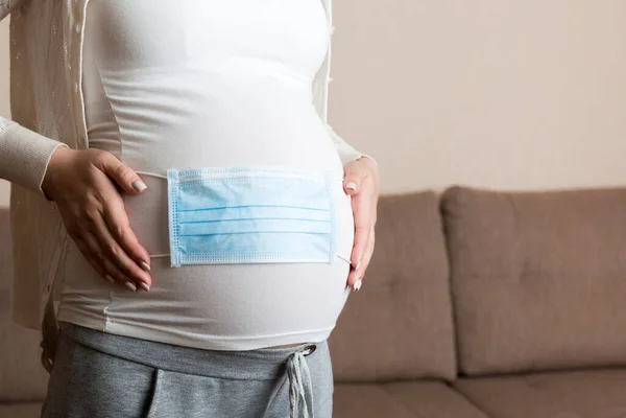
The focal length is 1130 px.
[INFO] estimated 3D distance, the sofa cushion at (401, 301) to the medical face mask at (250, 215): 113 cm
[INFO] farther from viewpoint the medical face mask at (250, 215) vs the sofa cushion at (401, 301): the sofa cushion
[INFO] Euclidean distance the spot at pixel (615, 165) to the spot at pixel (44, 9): 167 cm
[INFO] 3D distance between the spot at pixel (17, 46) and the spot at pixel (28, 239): 24 cm
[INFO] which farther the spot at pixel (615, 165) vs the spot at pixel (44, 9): the spot at pixel (615, 165)
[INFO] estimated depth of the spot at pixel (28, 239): 136 cm
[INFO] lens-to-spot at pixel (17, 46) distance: 139 cm
